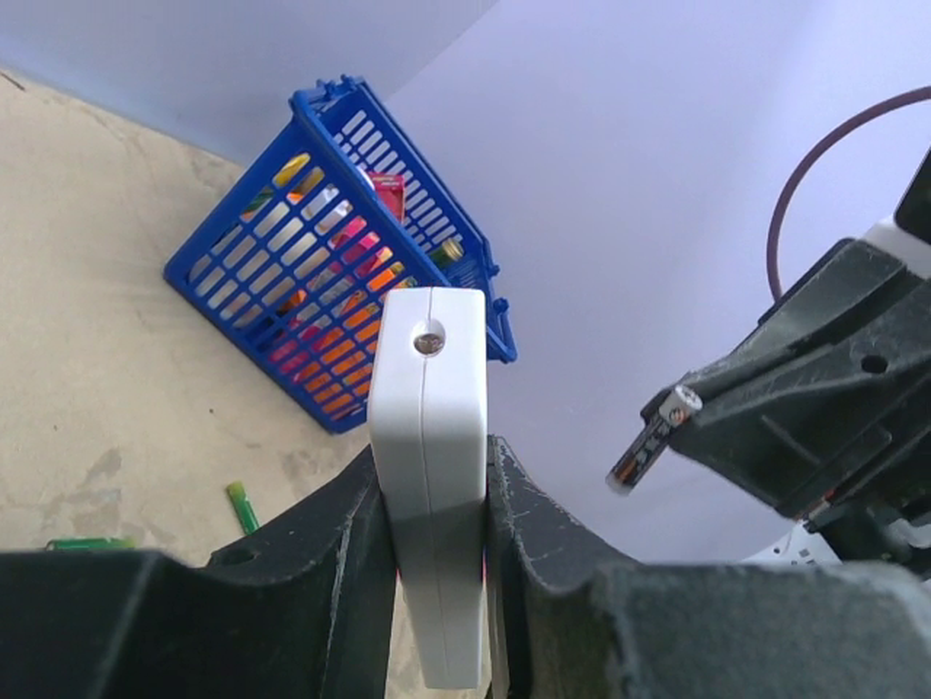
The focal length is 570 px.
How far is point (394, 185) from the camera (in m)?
0.759
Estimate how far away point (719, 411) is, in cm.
18.2
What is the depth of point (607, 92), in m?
0.814
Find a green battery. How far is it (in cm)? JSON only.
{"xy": [237, 491], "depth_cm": 42.2}
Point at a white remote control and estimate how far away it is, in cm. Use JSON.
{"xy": [428, 393], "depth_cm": 9.2}
